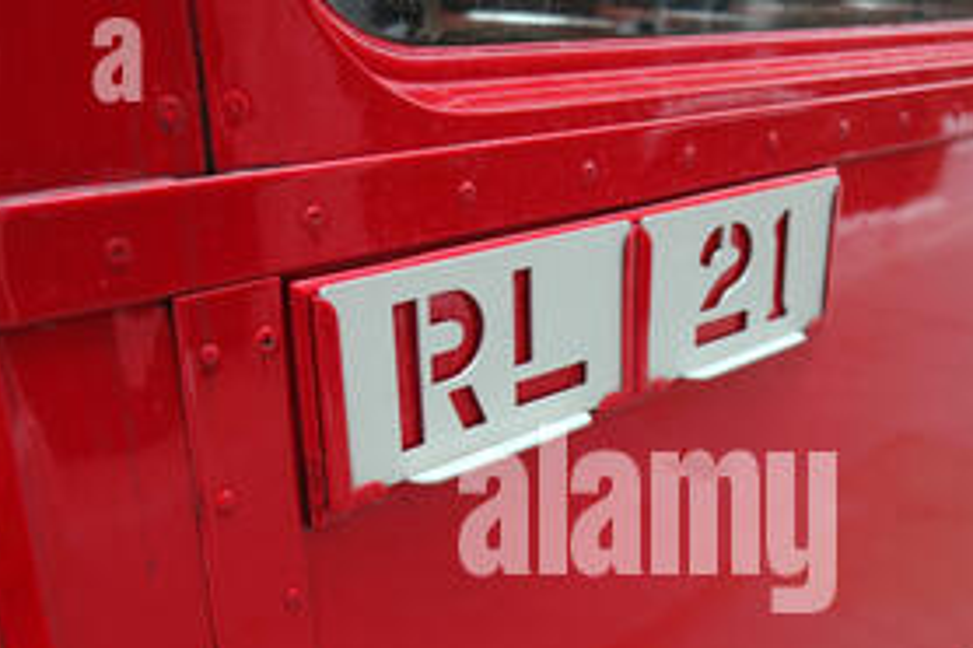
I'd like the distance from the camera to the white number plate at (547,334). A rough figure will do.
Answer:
~84 cm
